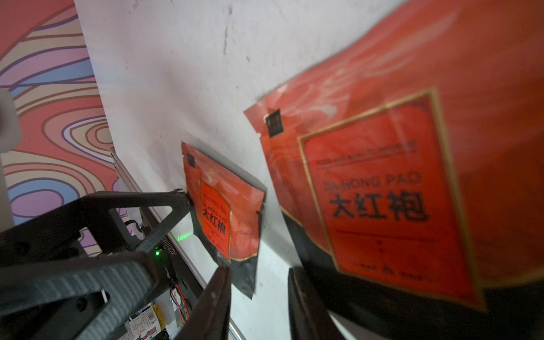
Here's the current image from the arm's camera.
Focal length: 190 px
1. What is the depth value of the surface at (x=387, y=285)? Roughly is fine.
6 cm
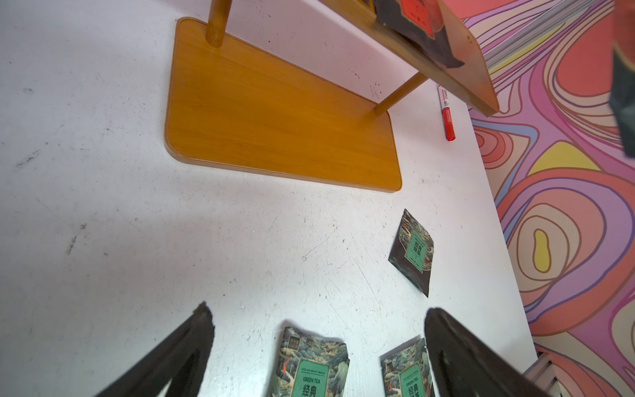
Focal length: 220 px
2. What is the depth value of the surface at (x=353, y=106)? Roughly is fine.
32 cm
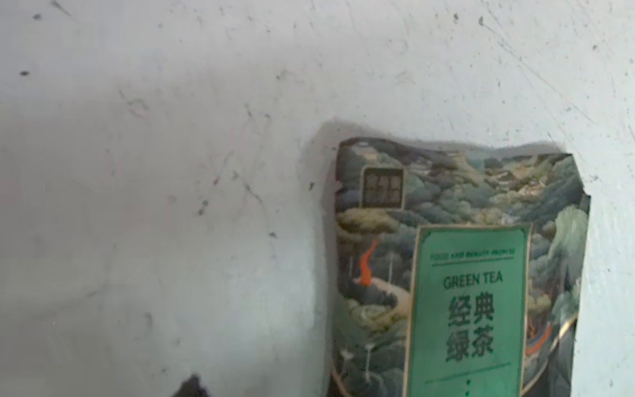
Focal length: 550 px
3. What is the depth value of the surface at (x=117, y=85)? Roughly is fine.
12 cm
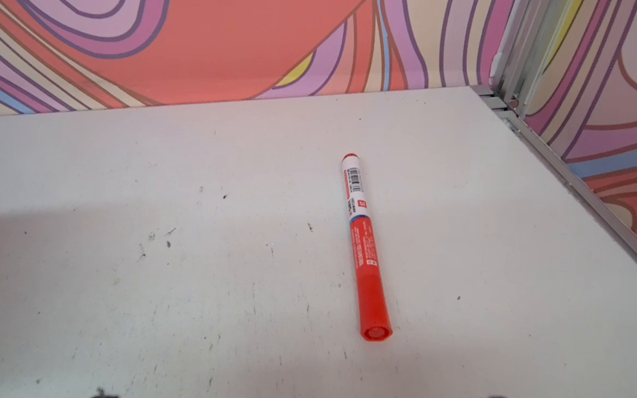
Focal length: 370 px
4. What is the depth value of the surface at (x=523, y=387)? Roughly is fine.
18 cm
